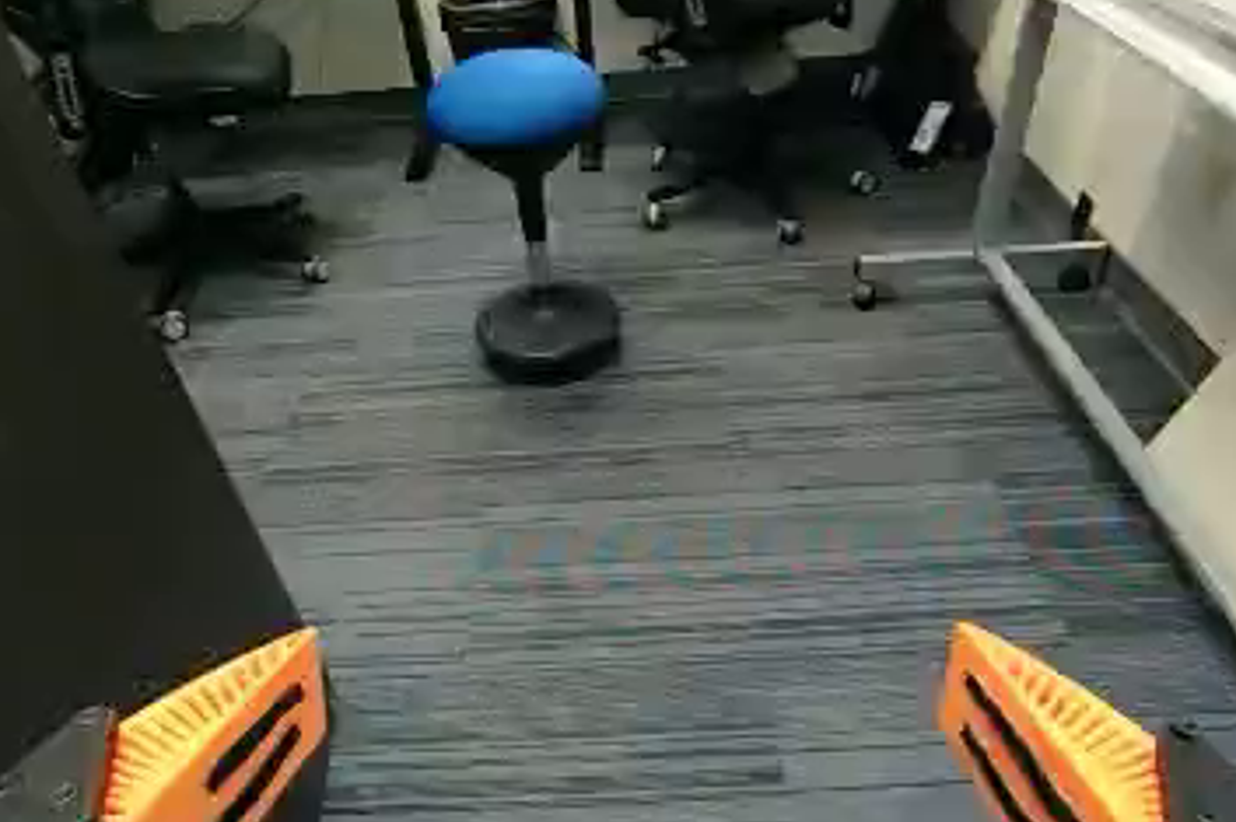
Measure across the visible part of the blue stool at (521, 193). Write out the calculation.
Real span ≈ 60.9 cm
Edge pixels: (512, 50), (533, 378)
Span in pixels = √((533 - 512)² + (378 - 50)²) = 329 px
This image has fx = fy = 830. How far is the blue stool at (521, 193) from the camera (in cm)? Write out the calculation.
Depth = focal length × real span / span in pixels = 830 × 60.9 / 329 = 153.6 cm
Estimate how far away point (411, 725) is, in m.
1.202
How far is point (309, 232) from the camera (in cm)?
238.3
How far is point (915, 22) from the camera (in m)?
2.579
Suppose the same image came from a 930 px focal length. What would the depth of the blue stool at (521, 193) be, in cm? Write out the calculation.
Depth = focal length × real span / span in pixels = 930 × 60.9 / 329 = 172.1 cm
